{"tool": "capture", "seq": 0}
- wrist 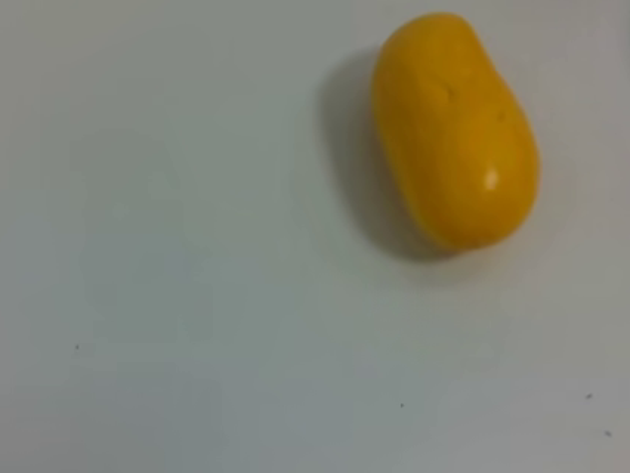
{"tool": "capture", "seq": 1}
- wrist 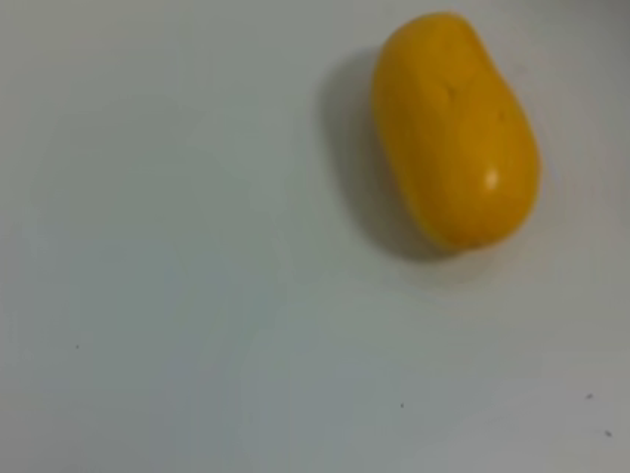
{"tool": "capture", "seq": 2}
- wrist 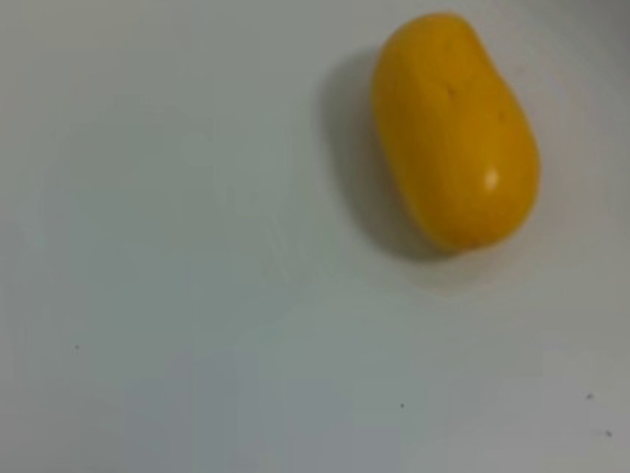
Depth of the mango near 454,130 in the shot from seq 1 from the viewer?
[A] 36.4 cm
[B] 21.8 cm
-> [A]
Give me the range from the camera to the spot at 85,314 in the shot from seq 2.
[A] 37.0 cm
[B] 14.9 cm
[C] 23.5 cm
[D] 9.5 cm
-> [A]
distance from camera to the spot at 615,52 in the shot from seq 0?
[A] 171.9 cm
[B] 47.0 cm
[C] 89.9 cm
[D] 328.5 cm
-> [B]
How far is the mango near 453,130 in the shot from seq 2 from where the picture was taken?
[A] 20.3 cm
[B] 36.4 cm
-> [B]
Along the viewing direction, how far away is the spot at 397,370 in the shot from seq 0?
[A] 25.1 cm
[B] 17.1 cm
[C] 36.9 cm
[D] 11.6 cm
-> [C]
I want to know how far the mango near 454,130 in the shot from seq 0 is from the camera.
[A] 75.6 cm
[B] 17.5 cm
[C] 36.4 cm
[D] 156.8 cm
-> [C]
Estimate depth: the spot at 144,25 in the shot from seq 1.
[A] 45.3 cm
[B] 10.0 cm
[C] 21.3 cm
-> [A]
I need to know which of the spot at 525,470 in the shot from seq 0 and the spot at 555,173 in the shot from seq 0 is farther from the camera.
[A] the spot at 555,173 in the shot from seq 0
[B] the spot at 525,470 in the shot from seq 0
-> [A]
